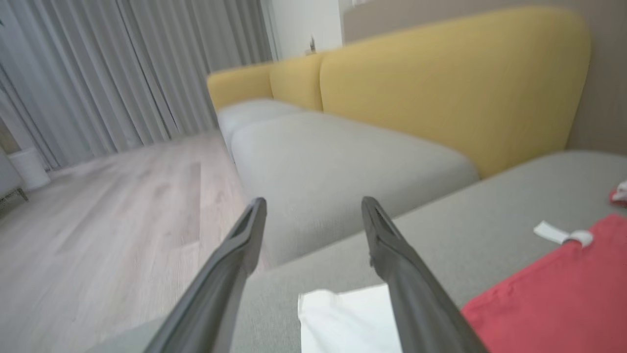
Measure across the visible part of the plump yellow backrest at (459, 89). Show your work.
True span ≈ 43.2 cm
Edges: (446, 21), (473, 162)
Span in the image = sqrt((473 - 446)^2 + (162 - 21)^2) = 144 px
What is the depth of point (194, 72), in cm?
292.2
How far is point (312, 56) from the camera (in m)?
1.529
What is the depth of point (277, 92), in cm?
231.1
